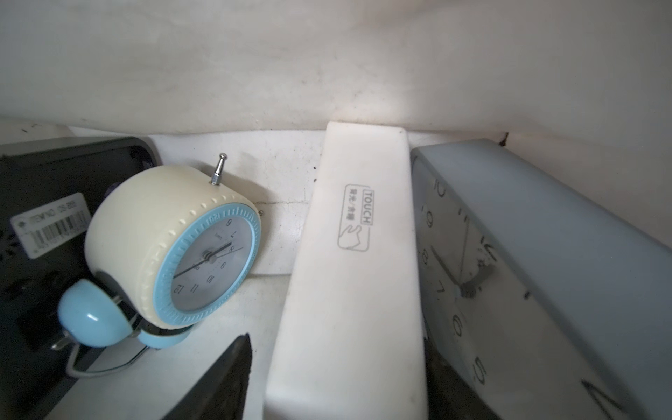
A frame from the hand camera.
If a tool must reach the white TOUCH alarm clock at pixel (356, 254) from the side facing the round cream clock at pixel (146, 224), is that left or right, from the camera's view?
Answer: Left
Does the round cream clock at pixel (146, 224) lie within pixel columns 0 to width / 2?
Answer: Yes
